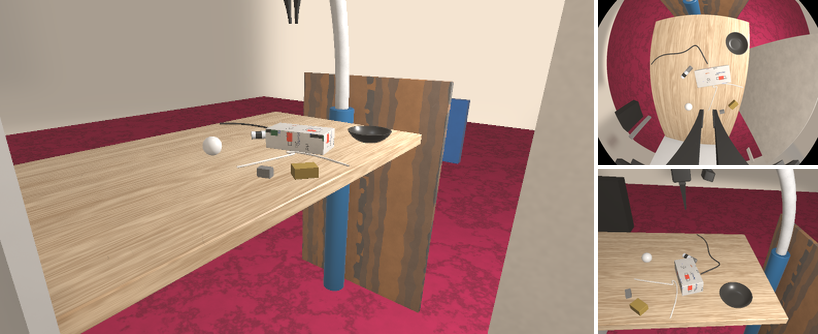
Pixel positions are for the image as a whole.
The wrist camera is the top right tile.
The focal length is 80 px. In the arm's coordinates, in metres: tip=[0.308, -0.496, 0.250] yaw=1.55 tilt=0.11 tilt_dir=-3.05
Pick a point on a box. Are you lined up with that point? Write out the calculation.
Box: at (713, 76)
Where the gripper would land: (709, 77)
Gap right in the image ≈ 0.017 m
Gap up in the image ≈ 0.006 m
Image right, in the arm's axes = (cos(yaw), sin(yaw)) = (cos(1.55), sin(1.55)) = (0.021, 1.000)
Image up, in the arm's axes = (-sin(yaw), cos(yaw)) = (-1.000, 0.021)
Move = gap right × image right + gap up × image up = 0.017 × (0.021, 1.000) + 0.006 × (-1.000, 0.021) = (-0.006, 0.017) m
Goal = tip + move = (0.308, -0.496) + (-0.006, 0.017) = (0.302, -0.479) m
Distance to move = √((-0.006)² + 0.017²) = 0.018 m
Lined up (within 0.02 m)? 0.018 < 0.02, so yes
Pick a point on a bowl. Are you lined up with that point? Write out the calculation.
Bowl: at (736, 43)
Where the gripper would land: (709, 77)
Gap right in the image ≈ 0.135 m
Gap up in the image ≈ 0.166 m
Image right, in the arm's axes = (cos(yaw), sin(yaw)) = (cos(1.55), sin(1.55)) = (0.021, 1.000)
Image up, in the arm's axes = (-sin(yaw), cos(yaw)) = (-1.000, 0.021)
Move = gap right × image right + gap up × image up = 0.135 × (0.021, 1.000) + 0.166 × (-1.000, 0.021) = (-0.163, 0.138) m
Goal = tip + move = (0.308, -0.496) + (-0.163, 0.138) = (0.145, -0.358) m
Distance to move = √((-0.163)² + 0.138²) = 0.214 m
Lined up (within 0.02 m)? 0.214 ≥ 0.02, so no
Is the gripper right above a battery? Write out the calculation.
Battery: at (686, 72)
Where the gripper would land: (709, 77)
Gap right in the image ≈ -0.103 m
Gap up in the image ≈ 0.021 m
Image right, in the arm's axes = (cos(yaw), sin(yaw)) = (cos(1.55), sin(1.55)) = (0.021, 1.000)
Image up, in the arm's axes = (-sin(yaw), cos(yaw)) = (-1.000, 0.021)
Move = gap right × image right + gap up × image up = -0.103 × (0.021, 1.000) + 0.021 × (-1.000, 0.021) = (-0.023, -0.103) m
Goal = tip + move = (0.308, -0.496) + (-0.023, -0.103) = (0.285, -0.599) m
Distance to move = √((-0.023)² + (-0.103)²) = 0.106 m
Lined up (within 0.02 m)? 0.106 ≥ 0.02, so no
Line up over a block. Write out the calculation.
Block: at (733, 104)
Where the gripper would land: (709, 77)
Gap right in the image ≈ 0.131 m
Gap up in the image ≈ -0.146 m
Image right, in the arm's axes = (cos(yaw), sin(yaw)) = (cos(1.55), sin(1.55)) = (0.021, 1.000)
Image up, in the arm's axes = (-sin(yaw), cos(yaw)) = (-1.000, 0.021)
Move = gap right × image right + gap up × image up = 0.131 × (0.021, 1.000) + (-0.146) × (-1.000, 0.021) = (0.149, 0.128) m
Goal = tip + move = (0.308, -0.496) + (0.149, 0.128) = (0.457, -0.368) m
Distance to move = √(0.149² + 0.128²) = 0.196 m
Lined up to begin with (within 0.02 m)? 0.196 ≥ 0.02, so no
